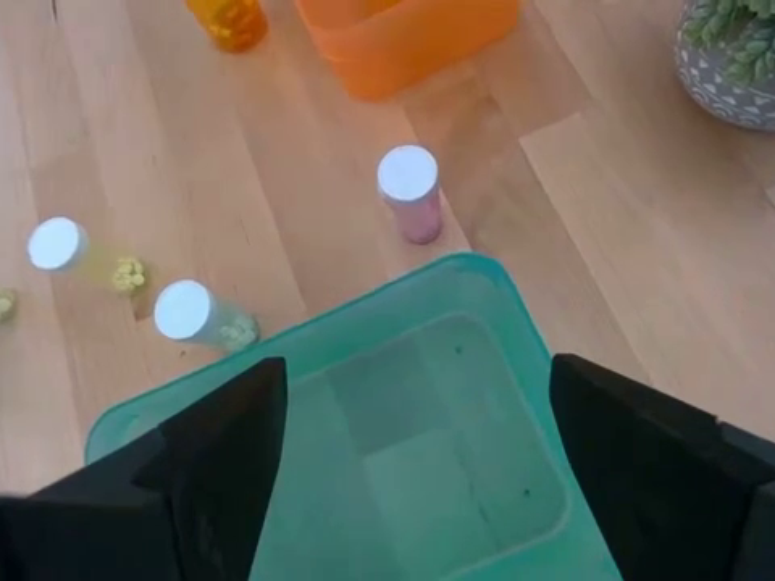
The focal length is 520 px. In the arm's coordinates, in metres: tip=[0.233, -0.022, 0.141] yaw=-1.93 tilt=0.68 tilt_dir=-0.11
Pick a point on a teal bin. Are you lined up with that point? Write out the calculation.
Teal bin: pixel (427, 489)
Spot straight below the gripper: (458, 420)
Gap right in the image: about -0.016 m
Gap up in the image: about -0.033 m
Image right, in the arm's axes = (cos(yaw), sin(yaw)) = (cos(-1.93), sin(-1.93)) = (-0.352, -0.936)
Image up, in the arm's axes = (-sin(yaw), cos(yaw)) = (0.936, -0.352)
Move = gap right * image right + gap up * image up = -0.016 * (-0.352, -0.936) + (-0.033) * (0.936, -0.352) = (-0.025, 0.027) m
Goal = tip + move = (0.233, -0.022) + (-0.025, 0.027) = (0.208, 0.005) m
Length of the move = sqrt((-0.025)^2 + 0.027^2) = 0.037 m
Lined up (within 0.02 m)? 0.037 >= 0.02, so no
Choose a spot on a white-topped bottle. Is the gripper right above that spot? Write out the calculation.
White-topped bottle: pixel (197, 317)
Spot straight below the gripper: (458, 420)
Gap right in the image: about -0.105 m
Gap up in the image: about 0.040 m
Image right, in the arm's axes = (cos(yaw), sin(yaw)) = (cos(-1.93), sin(-1.93)) = (-0.352, -0.936)
Image up, in the arm's axes = (-sin(yaw), cos(yaw)) = (0.936, -0.352)
Move = gap right * image right + gap up * image up = -0.105 * (-0.352, -0.936) + 0.040 * (0.936, -0.352) = (0.074, 0.084) m
Goal = tip + move = (0.233, -0.022) + (0.074, 0.084) = (0.307, 0.062) m
Length of the move = sqrt(0.074^2 + 0.084^2) = 0.112 m
Lined up (within 0.02 m)? 0.112 >= 0.02, so no
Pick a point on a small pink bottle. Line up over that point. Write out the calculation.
Small pink bottle: pixel (409, 168)
Spot straight below the gripper: (458, 420)
Gap right in the image: about -0.014 m
Gap up in the image: about 0.102 m
Image right, in the arm's axes = (cos(yaw), sin(yaw)) = (cos(-1.93), sin(-1.93)) = (-0.352, -0.936)
Image up, in the arm's axes = (-sin(yaw), cos(yaw)) = (0.936, -0.352)
Move = gap right * image right + gap up * image up = -0.014 * (-0.352, -0.936) + 0.102 * (0.936, -0.352) = (0.100, -0.023) m
Goal = tip + move = (0.233, -0.022) + (0.100, -0.023) = (0.333, -0.045) m
Length of the move = sqrt(0.100^2 + (-0.023)^2) = 0.103 m
Lined up already (within 0.02 m)? 0.103 >= 0.02, so no
